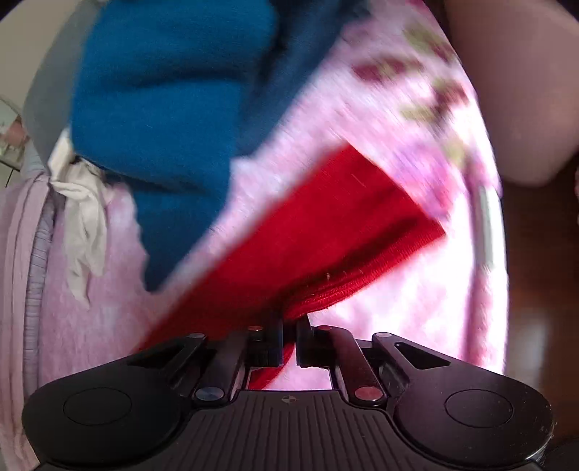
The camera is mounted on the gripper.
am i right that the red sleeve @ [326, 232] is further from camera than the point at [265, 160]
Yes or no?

No.

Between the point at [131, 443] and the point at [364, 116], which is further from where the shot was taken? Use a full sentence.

Between the point at [364, 116] and the point at [131, 443], the one lying at greater depth is the point at [364, 116].

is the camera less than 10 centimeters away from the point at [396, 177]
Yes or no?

No.

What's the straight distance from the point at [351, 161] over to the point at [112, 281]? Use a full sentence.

The direct distance between the point at [351, 161] and the point at [112, 281] works out to 26.5 centimeters.

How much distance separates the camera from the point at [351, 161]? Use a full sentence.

Relative to the camera, the point at [351, 161] sits at a depth of 17.3 centimeters.

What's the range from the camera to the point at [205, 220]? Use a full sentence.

The z-distance from the camera to the point at [205, 220] is 21.3 centimeters.

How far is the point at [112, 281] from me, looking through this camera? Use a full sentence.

Along the camera's viewing axis, the point at [112, 281] is 24.7 centimeters out.

